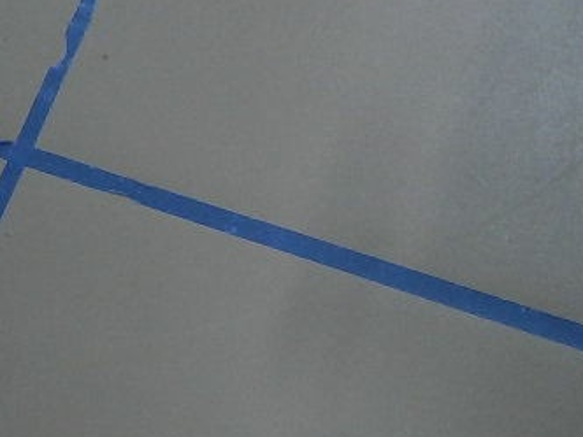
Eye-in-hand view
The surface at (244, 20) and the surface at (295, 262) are 4.7 inches apart.
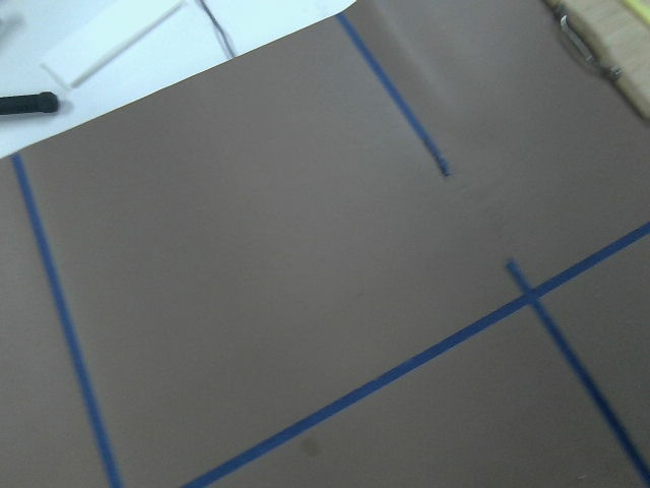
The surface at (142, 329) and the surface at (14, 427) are 5.3 inches apart.
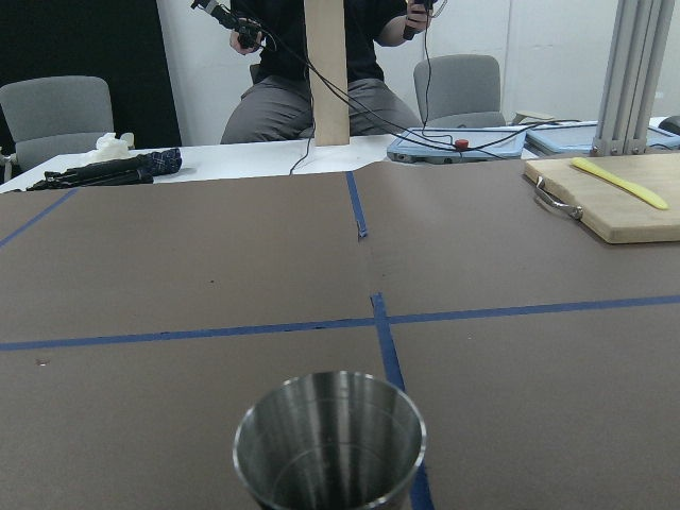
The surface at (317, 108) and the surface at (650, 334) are 42.0 inches apart.
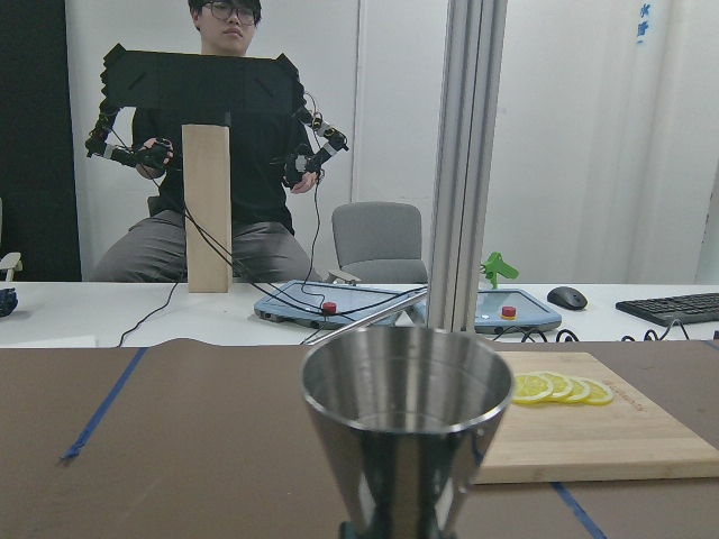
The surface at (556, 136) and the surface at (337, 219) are 51.7 inches apart.
